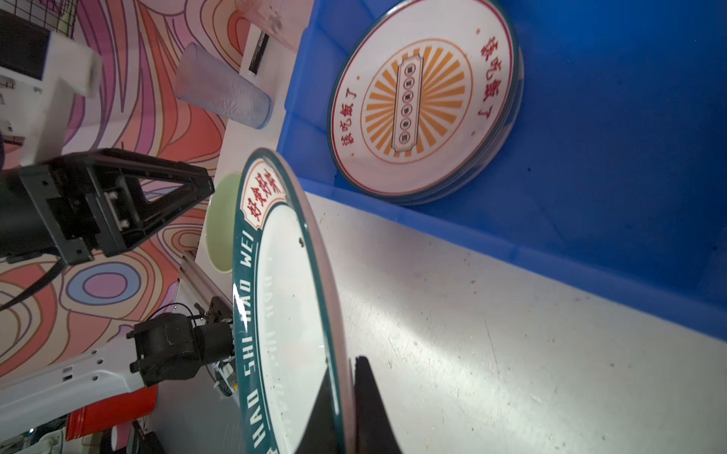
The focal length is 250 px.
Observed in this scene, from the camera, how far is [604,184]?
191mm

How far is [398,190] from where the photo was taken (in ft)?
0.842

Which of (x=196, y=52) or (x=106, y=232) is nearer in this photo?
(x=106, y=232)

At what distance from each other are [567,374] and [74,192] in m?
0.386

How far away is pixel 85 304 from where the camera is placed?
55.7 centimetres

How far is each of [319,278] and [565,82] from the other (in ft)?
0.873

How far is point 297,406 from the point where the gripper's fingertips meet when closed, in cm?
8.9

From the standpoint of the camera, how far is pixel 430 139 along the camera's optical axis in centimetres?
25.5

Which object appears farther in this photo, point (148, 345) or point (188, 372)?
point (188, 372)

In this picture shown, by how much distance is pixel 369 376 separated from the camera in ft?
0.267

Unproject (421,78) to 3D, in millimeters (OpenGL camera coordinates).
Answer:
(76, 145, -268)

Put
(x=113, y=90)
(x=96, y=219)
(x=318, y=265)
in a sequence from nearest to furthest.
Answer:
(x=318, y=265) → (x=96, y=219) → (x=113, y=90)

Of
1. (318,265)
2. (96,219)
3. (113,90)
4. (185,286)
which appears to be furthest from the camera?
(185,286)

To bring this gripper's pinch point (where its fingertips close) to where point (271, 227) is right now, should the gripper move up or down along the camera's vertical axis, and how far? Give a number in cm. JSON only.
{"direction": "up", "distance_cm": 5.0}

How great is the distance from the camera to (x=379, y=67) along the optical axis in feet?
0.978

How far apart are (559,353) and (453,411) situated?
0.350 ft

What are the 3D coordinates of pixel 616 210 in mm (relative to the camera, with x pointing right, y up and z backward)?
(196, 11, -186)

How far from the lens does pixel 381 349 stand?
0.965ft

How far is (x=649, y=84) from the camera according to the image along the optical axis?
18.3cm

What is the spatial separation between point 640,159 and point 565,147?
0.043 m

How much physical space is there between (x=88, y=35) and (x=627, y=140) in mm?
769

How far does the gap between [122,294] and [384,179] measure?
690 mm

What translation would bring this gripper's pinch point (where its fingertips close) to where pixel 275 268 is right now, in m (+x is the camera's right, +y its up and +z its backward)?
(-0.053, 0.021, -0.092)

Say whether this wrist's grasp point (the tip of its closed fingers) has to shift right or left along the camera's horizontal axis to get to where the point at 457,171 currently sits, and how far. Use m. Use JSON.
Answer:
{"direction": "right", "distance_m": 0.096}

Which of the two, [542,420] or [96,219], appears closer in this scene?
[96,219]

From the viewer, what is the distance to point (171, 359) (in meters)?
0.368

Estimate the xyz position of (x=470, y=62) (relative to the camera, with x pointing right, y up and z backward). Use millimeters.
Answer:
(113, 143, -237)
